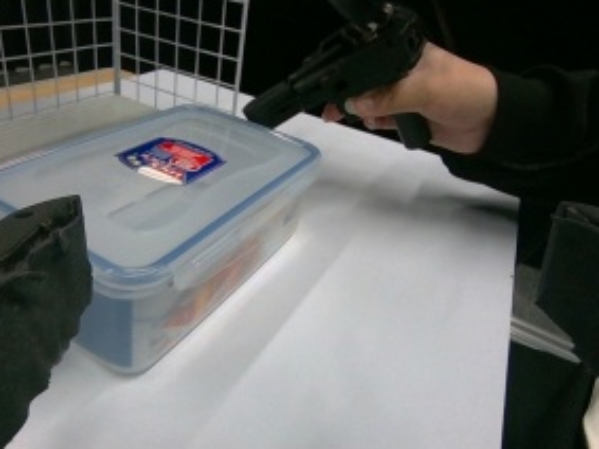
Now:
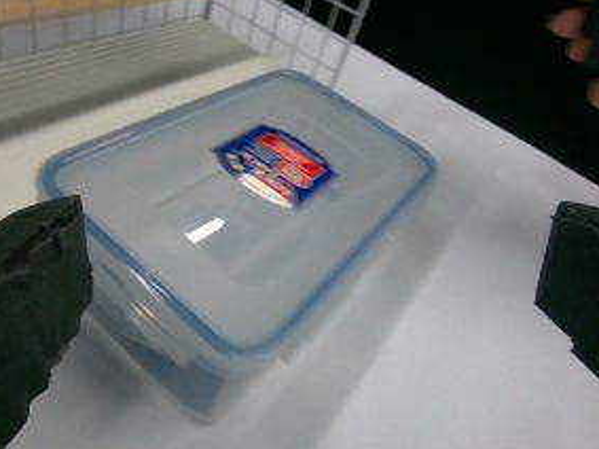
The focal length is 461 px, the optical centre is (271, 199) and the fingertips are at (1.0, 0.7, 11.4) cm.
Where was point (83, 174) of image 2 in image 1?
[3, 180]
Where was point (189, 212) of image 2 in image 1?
[93, 193]
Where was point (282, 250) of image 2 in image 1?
[174, 210]
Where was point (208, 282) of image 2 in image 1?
[108, 234]
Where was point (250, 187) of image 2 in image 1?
[147, 174]
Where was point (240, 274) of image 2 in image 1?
[135, 226]
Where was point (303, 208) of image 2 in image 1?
[192, 183]
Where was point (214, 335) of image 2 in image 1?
[110, 264]
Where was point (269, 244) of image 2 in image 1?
[163, 207]
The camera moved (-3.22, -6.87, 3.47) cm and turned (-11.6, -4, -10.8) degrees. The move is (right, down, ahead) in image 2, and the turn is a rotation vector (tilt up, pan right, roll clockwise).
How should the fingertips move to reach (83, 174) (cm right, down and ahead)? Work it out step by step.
In image 1: (3, 180)
Lens distortion: small
Corrected for the turn = (3, 180) rotated by (11.6, 4, 10.8) degrees = (52, 40)
Disparity in y = 40 - 174 = -134 px
Pixels from centre = 40 - 199 = -159 px
Depth = (focal length * move down - pixels from centre * move ahead) / disparity = (461 * (-6.87) - (-159) * 3.47) / (-134) = (-3167.07 - (-551.73)) / (-134) = -2615.34 / (-134) = 19.5 cm
Right of the camera = (x - centre x) * depth / focal length = (83 - 271) * 19.5 / 461 = -8.0 cm
Down from the camera = (y - centre y) * depth / focal length = (174 - 199) * 19.5 / 461 = -1.1 cm
Offset = (right, down, depth) - fingertips = (-8.0, -1.1, 19.5) - (1.0, 0.7, 11.4) = (-9.0, -1.8, 8.1) cm
Would the fingertips close on that exact spot? no
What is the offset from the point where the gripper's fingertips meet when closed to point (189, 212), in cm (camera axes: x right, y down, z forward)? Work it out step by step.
In image 1: (93, 193)
Lens distortion: small
Corrected for the turn = (93, 193) rotated by (11.6, 4, 10.8) degrees = (137, 69)
Disparity in y = 69 - 212 = -143 px
Pixels from centre = 69 - 199 = -130 px
Depth = (focal length * move down - pixels from centre * move ahead) / disparity = (461 * (-6.87) - (-130) * 3.47) / (-143) = (-3167.07 - (-451.1)) / (-143) = -2715.97 / (-143) = 19.0 cm
Right of the camera = (x - centre x) * depth / focal length = (189 - 271) * 19.0 / 461 = -3.4 cm
Down from the camera = (y - centre y) * depth / focal length = (212 - 199) * 19.0 / 461 = 0.5 cm
Offset = (right, down, depth) - fingertips = (-3.4, 0.5, 19.0) - (1.0, 0.7, 11.4) = (-4.4, -0.2, 7.6) cm
Would the fingertips close on that exact spot? no
